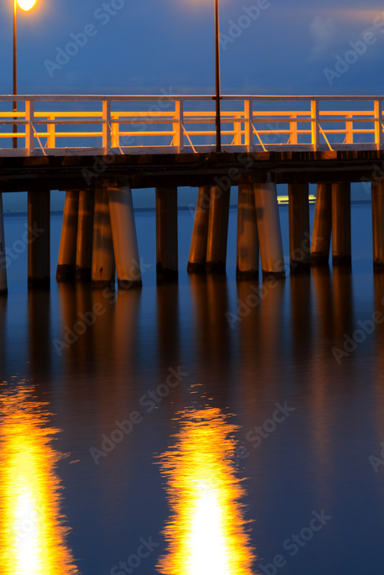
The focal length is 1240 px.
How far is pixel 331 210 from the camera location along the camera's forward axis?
34695 mm

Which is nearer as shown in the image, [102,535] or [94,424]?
[102,535]

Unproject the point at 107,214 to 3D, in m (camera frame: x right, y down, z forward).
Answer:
(-1.90, -1.63, 27.66)

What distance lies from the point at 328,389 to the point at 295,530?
5.87 metres

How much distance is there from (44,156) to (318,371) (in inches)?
455

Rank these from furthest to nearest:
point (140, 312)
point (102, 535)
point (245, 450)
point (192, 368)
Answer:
point (140, 312) > point (192, 368) > point (245, 450) > point (102, 535)

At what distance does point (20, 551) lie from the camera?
25.6 feet

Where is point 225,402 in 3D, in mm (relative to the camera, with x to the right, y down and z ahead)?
(363, 1242, 13346)

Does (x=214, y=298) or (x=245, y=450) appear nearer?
(x=245, y=450)

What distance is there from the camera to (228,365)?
16290 mm

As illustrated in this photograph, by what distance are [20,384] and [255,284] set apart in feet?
49.1

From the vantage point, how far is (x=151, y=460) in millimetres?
10449

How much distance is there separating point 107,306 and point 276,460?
14.7 m

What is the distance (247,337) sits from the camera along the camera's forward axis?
19.3 meters

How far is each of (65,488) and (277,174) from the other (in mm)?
22929

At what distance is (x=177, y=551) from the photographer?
7749 mm

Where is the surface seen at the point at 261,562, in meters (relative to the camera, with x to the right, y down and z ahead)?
(0.43, 1.69, 7.56)

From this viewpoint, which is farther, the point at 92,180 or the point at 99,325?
the point at 92,180

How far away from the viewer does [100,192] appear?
1094 inches

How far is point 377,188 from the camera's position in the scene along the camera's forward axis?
31.4 meters

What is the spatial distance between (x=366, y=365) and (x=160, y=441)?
5351 mm

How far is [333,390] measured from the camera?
1393 cm

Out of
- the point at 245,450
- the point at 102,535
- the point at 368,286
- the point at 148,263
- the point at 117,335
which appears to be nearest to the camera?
the point at 102,535
